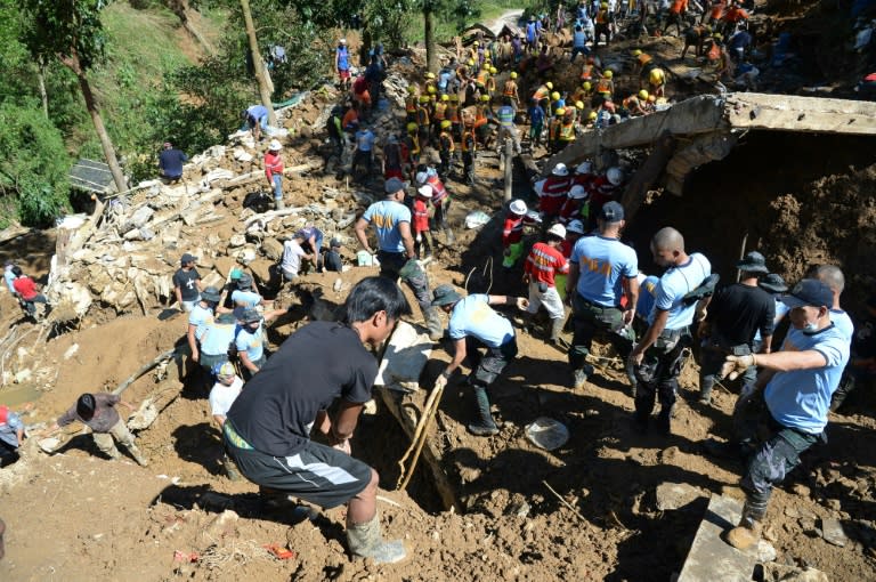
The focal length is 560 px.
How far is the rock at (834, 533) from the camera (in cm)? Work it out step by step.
Edges: (834, 518), (834, 545)
Real span ≈ 18.4 cm
Apparent span = 545 − 518 = 27 px
Depth = focal length × real span ÷ apparent span = 560 × 18.4 ÷ 27 = 381.6 cm
